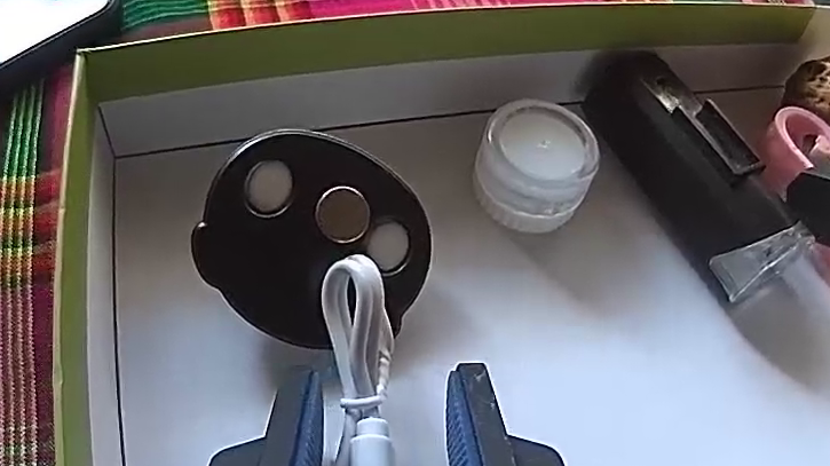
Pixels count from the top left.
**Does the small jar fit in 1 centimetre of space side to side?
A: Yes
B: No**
B

